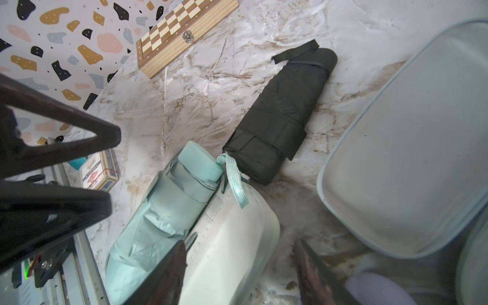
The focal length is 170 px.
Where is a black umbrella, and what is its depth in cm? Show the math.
Position in the image: (279, 116)
Opposite edges: (245, 175), (318, 43)
Apparent size = sqrt((318 - 245)**2 + (175 - 43)**2) = 151 px
Actual size ~ 15.8 cm
Distance from the camera = focal length * actual size / apparent size = 170 * 15.8 / 151 = 17.8 cm
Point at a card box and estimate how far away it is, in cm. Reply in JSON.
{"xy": [99, 174], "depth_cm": 28.7}
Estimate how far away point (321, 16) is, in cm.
24.6
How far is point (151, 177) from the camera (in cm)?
25.9
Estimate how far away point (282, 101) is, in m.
0.175
